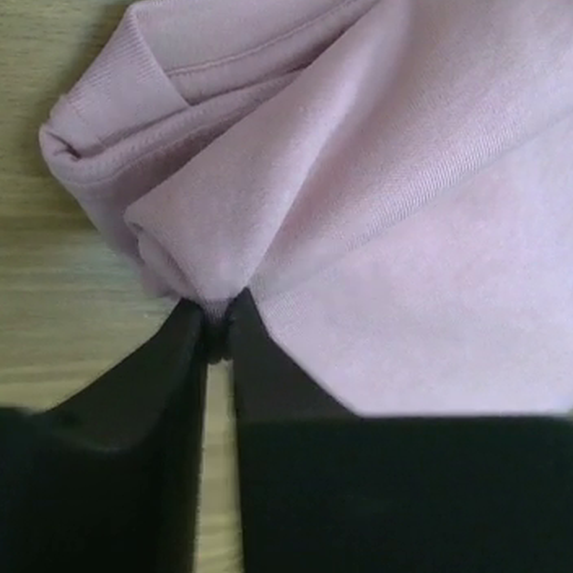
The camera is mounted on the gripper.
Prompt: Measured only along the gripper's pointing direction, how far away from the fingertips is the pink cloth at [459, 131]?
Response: 25 millimetres.

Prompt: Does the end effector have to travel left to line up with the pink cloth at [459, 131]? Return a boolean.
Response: False

